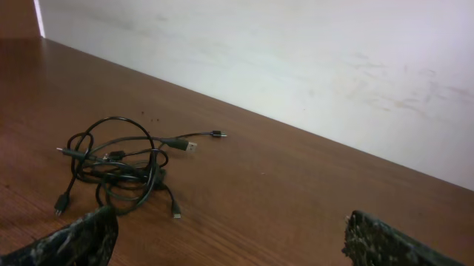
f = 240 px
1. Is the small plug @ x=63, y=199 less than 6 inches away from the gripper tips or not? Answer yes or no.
No.
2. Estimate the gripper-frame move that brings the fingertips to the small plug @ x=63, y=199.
Left 8.1 inches / down 4.8 inches / forward 6.0 inches.
